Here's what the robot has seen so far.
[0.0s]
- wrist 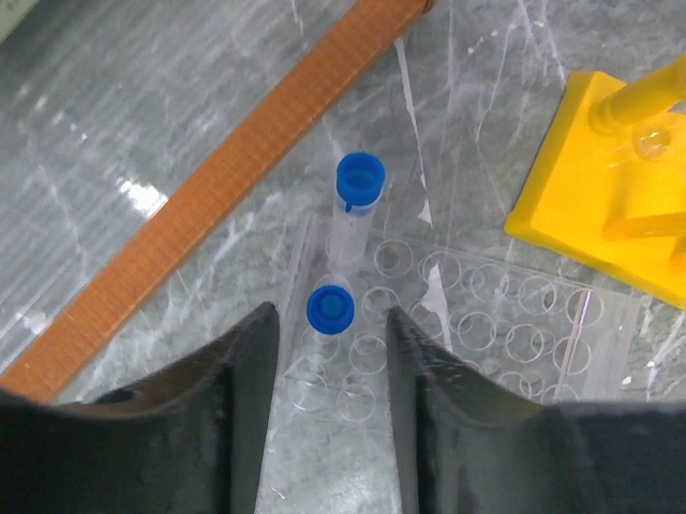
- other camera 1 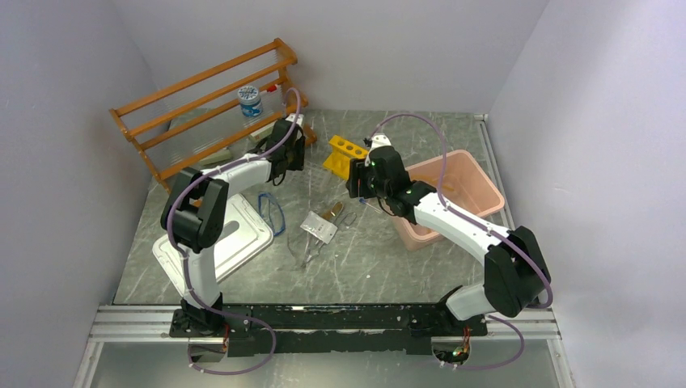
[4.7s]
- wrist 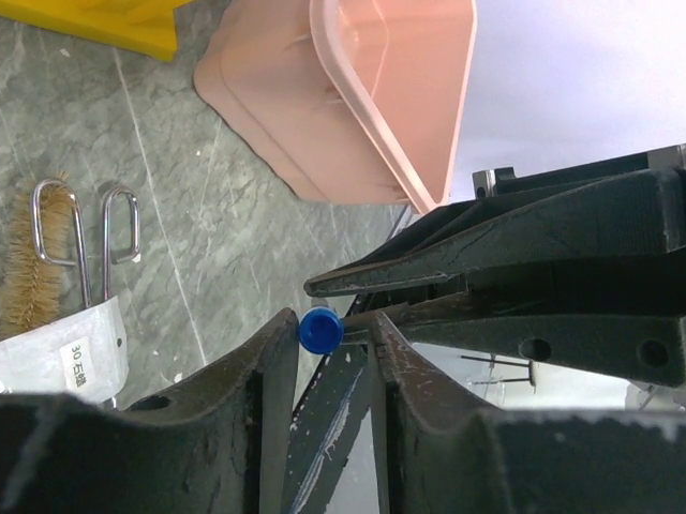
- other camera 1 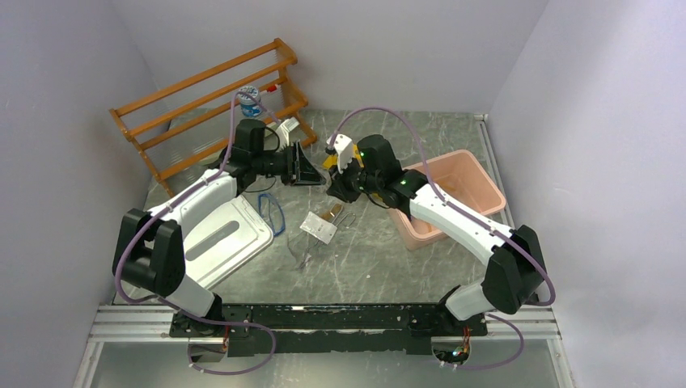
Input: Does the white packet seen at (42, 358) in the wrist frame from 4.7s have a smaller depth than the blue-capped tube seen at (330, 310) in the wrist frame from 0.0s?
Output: no
